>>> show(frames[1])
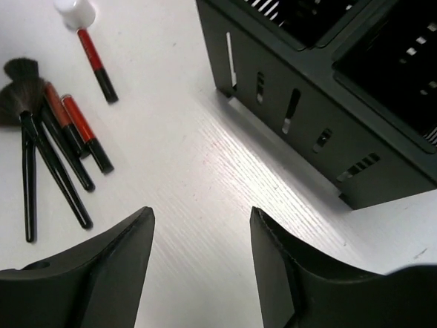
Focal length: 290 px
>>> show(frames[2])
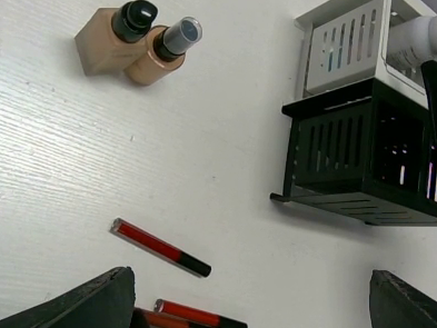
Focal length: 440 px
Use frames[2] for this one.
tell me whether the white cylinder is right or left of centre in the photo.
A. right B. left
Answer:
A
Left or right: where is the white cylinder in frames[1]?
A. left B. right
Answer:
A
